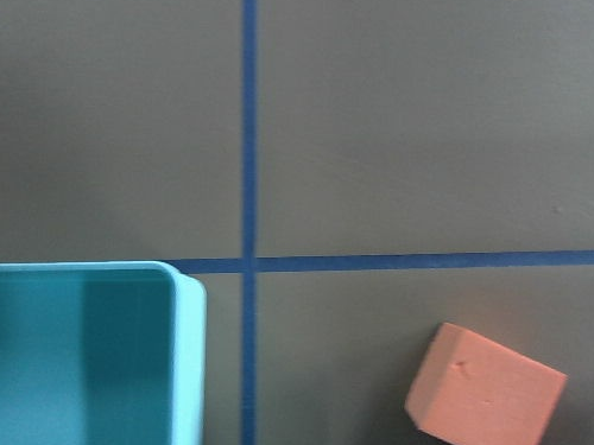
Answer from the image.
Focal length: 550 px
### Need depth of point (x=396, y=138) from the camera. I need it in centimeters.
Point (x=396, y=138) sits about 37.7 cm away.

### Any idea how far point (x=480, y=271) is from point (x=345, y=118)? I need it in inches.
It comes to 5.4 in.

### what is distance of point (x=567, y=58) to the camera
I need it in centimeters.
About 37.8 cm.

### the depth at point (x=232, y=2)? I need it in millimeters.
Close to 389 mm.

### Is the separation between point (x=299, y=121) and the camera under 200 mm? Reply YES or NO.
NO

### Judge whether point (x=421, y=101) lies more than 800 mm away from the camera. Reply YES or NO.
NO

